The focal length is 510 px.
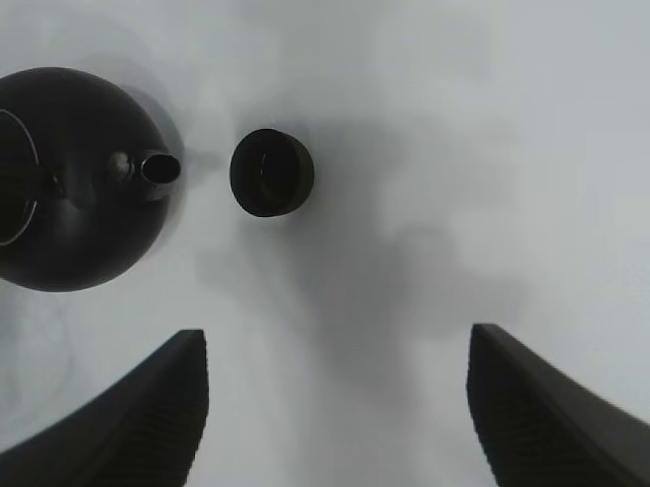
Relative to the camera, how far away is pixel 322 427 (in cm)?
31.2

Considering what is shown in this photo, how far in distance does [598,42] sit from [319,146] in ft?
0.498

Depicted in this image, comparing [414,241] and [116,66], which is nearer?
[414,241]

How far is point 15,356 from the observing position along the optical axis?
447 millimetres

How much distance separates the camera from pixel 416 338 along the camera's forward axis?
0.283 metres

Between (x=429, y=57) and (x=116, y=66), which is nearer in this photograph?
(x=429, y=57)

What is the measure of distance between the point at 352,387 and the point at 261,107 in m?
0.181

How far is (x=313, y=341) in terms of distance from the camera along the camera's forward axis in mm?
313

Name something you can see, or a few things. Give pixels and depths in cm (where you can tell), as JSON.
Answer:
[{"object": "round bowl", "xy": [271, 172], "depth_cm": 30.1}, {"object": "kettle", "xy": [71, 183]}]

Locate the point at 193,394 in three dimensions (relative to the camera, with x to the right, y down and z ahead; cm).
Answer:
(-2.8, 3.6, 10.8)

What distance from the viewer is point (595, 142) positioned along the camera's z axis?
0.789ft

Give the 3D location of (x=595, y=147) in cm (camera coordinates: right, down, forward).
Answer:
(12.7, -3.7, 24.0)

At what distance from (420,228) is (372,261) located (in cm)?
3.5

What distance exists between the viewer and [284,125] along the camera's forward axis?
1.033ft

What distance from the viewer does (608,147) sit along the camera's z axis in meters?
0.238

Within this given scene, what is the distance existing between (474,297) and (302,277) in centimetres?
10.4

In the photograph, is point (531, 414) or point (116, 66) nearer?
point (531, 414)

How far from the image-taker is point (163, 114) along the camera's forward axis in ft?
1.180
